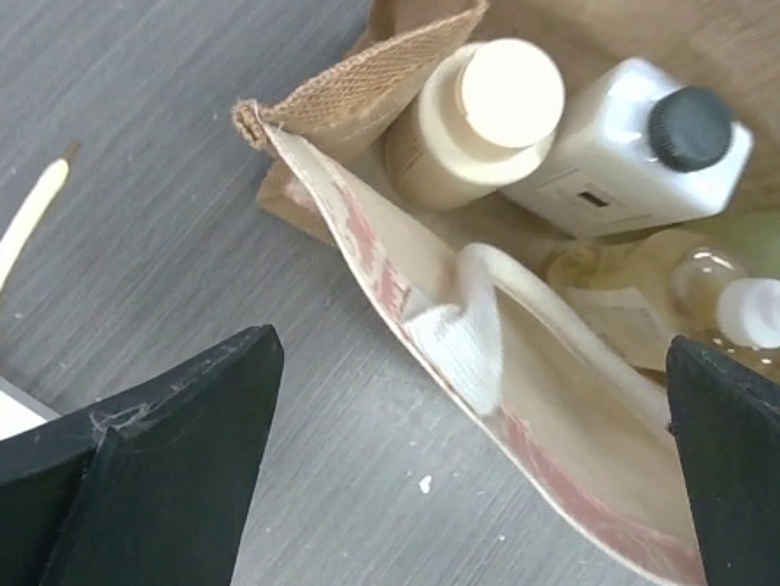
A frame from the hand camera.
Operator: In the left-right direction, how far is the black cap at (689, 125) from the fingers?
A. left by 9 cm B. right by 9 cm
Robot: B. right by 9 cm
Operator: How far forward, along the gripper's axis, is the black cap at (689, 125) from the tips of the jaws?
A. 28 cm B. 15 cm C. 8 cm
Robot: B. 15 cm
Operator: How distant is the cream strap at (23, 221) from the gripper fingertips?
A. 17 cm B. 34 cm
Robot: B. 34 cm
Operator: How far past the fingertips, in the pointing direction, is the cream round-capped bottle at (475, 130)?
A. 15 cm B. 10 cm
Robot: A. 15 cm
